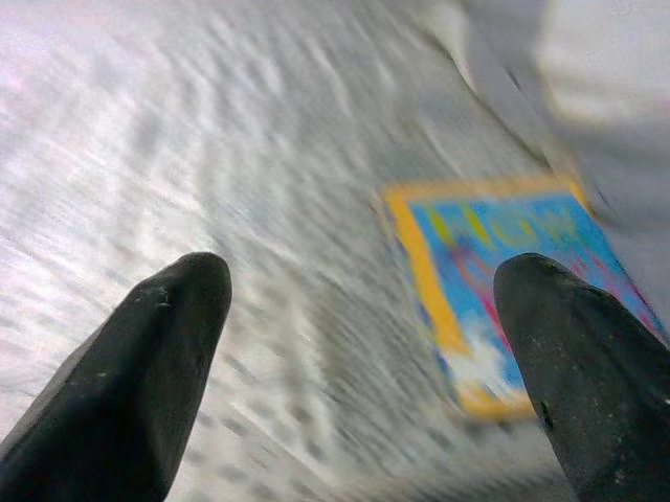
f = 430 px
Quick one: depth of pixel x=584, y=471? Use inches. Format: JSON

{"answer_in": 2.7}

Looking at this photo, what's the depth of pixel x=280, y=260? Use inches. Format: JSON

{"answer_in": 11.0}

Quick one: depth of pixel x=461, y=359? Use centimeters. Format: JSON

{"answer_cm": 22.3}

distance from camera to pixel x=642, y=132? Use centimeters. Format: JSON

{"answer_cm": 24.2}

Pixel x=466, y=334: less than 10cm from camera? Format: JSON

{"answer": false}

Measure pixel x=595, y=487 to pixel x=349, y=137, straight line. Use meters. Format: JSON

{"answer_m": 0.360}

